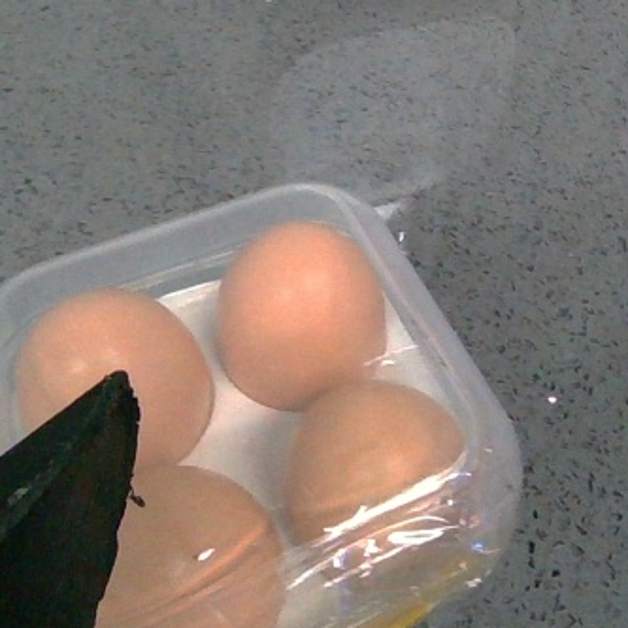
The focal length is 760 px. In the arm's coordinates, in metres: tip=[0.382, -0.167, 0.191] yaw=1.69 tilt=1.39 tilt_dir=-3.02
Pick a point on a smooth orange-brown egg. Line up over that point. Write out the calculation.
Smooth orange-brown egg: at (195, 594)
Where the gripper would land: (423, 606)
Offset right in the image ≈ -0.039 m
Offset up in the image ≈ -0.006 m
Image right, in the arm's axes = (cos(yaw), sin(yaw)) = (cos(1.69), sin(1.69)) = (-0.119, 0.993)
Image up, in the arm's axes = (-sin(yaw), cos(yaw)) = (-0.993, -0.119)
Move = offset right × image right + offset up × image up = -0.039 × (-0.119, 0.993) + (-0.006) × (-0.993, -0.119) = (0.011, -0.038) m
New position = tip + move = (0.382, -0.167) + (0.011, -0.038) = (0.393, -0.205) m
Length of the move = √(0.011² + (-0.038)²) = 0.040 m
Lined up already (within 0.02 m)? 0.040 ≥ 0.02, so no
